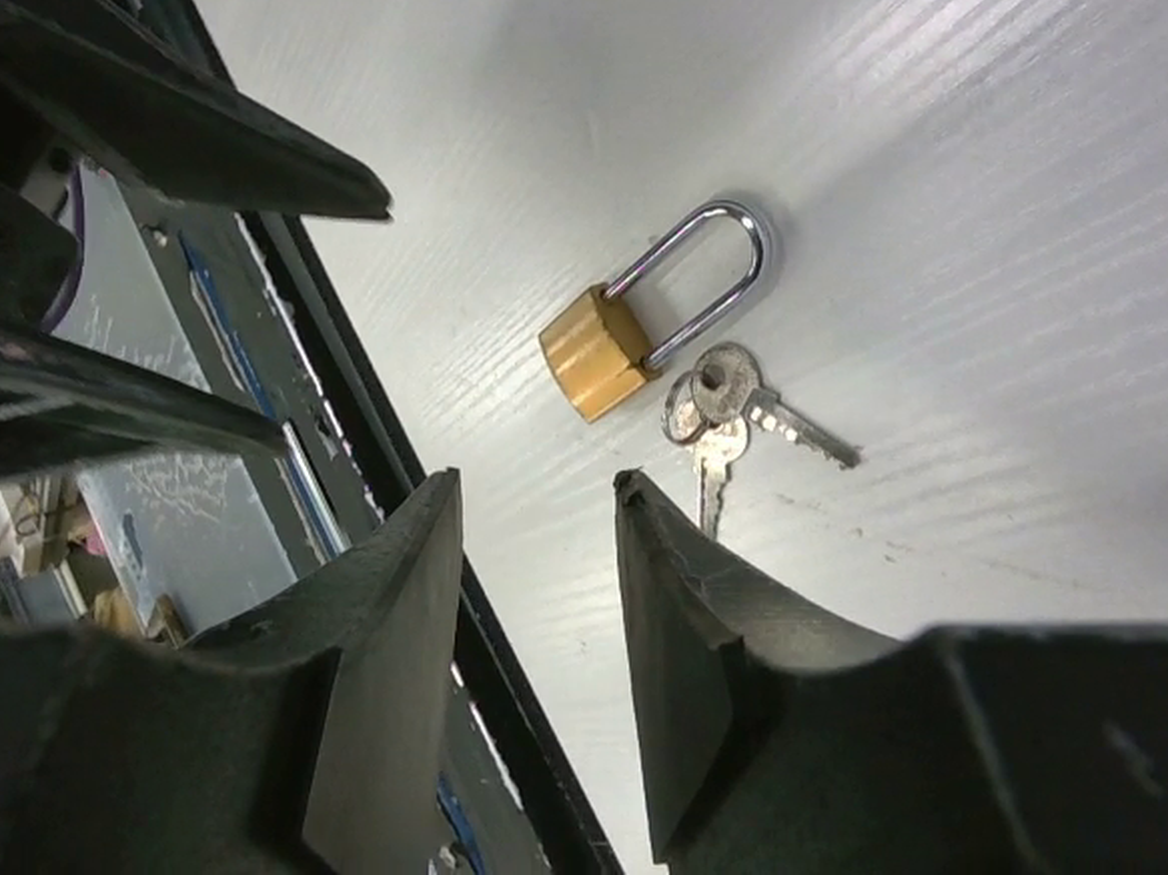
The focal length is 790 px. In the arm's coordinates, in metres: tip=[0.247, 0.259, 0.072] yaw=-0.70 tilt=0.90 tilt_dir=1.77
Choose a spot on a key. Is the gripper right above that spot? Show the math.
Key: pixel (730, 389)
Where the gripper would land: (723, 396)
Error right in the picture: about 0.002 m
Error up in the picture: about 0.003 m
Picture right, in the arm's axes = (cos(yaw), sin(yaw)) = (cos(-0.70), sin(-0.70)) = (0.765, -0.644)
Picture up, in the arm's axes = (-sin(yaw), cos(yaw)) = (0.644, 0.765)
Move = error right * picture right + error up * picture up = 0.002 * (0.765, -0.644) + 0.003 * (0.644, 0.765) = (0.003, 0.001) m
Target = tip + move = (0.247, 0.259) + (0.003, 0.001) = (0.250, 0.260) m
Length of the move = sqrt(0.003^2 + 0.001^2) = 0.003 m
Lined up (within 0.02 m)? 0.003 < 0.02, so yes
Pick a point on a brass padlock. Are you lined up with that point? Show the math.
Brass padlock: pixel (600, 353)
Where the gripper would land: (723, 396)
Error right in the picture: about -0.031 m
Error up in the picture: about 0.006 m
Picture right, in the arm's axes = (cos(yaw), sin(yaw)) = (cos(-0.70), sin(-0.70)) = (0.765, -0.644)
Picture up, in the arm's axes = (-sin(yaw), cos(yaw)) = (0.644, 0.765)
Move = error right * picture right + error up * picture up = -0.031 * (0.765, -0.644) + 0.006 * (0.644, 0.765) = (-0.020, 0.025) m
Target = tip + move = (0.247, 0.259) + (-0.020, 0.025) = (0.227, 0.284) m
Length of the move = sqrt((-0.020)^2 + 0.025^2) = 0.032 m
Lined up (within 0.02 m)? 0.032 >= 0.02, so no
